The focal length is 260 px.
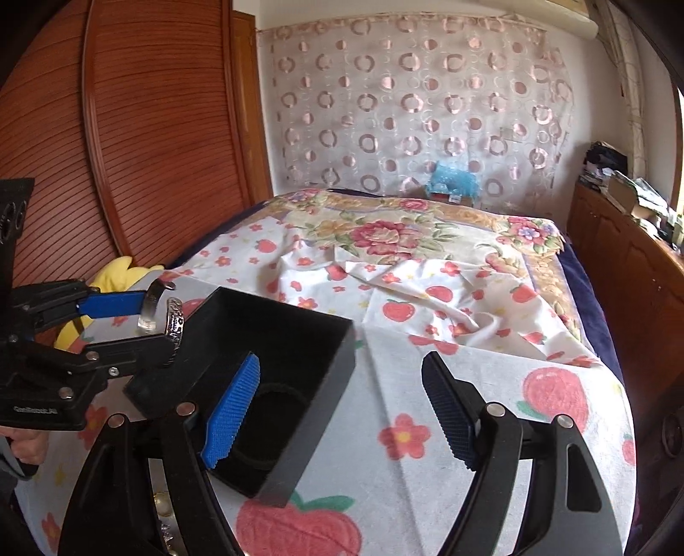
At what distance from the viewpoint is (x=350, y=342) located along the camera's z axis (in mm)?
172

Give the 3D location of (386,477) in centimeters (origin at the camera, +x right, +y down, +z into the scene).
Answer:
(2.9, 12.2, 13.7)

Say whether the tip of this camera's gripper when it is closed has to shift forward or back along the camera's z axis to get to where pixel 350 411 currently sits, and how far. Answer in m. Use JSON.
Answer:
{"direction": "forward", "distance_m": 0.051}

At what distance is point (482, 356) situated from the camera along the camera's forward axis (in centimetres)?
20.4

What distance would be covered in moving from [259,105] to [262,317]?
2.270 m

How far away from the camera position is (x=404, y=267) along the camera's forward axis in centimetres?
77.7

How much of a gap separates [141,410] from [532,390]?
30.3 cm

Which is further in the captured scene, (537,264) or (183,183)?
(183,183)

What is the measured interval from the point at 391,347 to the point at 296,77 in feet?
7.179

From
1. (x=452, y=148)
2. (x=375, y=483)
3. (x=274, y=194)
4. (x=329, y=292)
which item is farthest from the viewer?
(x=274, y=194)

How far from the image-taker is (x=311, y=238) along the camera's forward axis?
101.1 centimetres

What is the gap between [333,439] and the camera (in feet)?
0.535

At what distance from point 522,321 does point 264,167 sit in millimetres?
2206

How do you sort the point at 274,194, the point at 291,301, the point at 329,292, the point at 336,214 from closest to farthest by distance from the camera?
the point at 291,301 → the point at 329,292 → the point at 336,214 → the point at 274,194

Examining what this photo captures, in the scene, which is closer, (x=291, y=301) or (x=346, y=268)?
(x=291, y=301)

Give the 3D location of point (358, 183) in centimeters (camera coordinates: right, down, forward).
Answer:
(13.9, -82.8, 196.5)

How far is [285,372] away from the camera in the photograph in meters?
0.204

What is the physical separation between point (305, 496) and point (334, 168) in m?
2.126

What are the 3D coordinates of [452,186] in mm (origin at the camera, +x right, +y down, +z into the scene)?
(782, -711, 1632)

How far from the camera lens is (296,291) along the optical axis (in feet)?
2.251

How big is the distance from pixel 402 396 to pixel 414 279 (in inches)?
23.32

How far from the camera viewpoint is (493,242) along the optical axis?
0.913 metres

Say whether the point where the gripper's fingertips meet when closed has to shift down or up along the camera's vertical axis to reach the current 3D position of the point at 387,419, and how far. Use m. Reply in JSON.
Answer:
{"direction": "down", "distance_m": 0.058}

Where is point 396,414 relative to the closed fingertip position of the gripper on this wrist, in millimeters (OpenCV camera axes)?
(39, 56, 45)

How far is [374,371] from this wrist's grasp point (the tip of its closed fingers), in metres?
0.088

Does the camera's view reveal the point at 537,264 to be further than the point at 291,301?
Yes

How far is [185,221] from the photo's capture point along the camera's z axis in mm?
918
